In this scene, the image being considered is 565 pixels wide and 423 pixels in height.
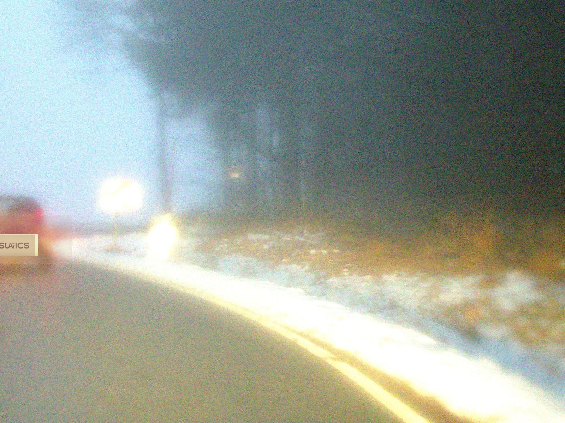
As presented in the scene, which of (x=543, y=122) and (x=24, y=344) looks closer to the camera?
(x=24, y=344)

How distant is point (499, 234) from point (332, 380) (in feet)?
36.1

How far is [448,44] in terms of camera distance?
21.2 m

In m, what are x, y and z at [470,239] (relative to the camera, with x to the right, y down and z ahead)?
(3.58, 0.53, 23.08)

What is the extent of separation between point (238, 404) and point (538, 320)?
636 centimetres

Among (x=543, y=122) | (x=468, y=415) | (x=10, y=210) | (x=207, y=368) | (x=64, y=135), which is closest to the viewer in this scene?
(x=468, y=415)

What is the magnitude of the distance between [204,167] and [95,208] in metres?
2.41

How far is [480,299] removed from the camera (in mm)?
16503

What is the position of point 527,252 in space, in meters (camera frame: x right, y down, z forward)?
(4.62, 0.76, 22.88)

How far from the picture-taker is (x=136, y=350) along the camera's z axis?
11.2 m

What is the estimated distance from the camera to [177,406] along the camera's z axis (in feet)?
28.0

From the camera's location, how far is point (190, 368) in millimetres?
10213

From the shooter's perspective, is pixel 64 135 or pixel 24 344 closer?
pixel 24 344

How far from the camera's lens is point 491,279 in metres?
18.3

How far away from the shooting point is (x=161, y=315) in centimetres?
1419

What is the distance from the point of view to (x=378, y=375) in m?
9.47

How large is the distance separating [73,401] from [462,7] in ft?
48.9

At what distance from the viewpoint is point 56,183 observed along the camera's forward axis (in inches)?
982

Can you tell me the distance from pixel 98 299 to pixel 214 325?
10.8 feet

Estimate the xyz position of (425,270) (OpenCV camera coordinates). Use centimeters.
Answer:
(237, 97, 2003)

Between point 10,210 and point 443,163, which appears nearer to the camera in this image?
point 10,210

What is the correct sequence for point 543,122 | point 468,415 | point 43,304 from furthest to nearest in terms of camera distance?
1. point 543,122
2. point 43,304
3. point 468,415

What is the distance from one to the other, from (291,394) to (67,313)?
644 cm
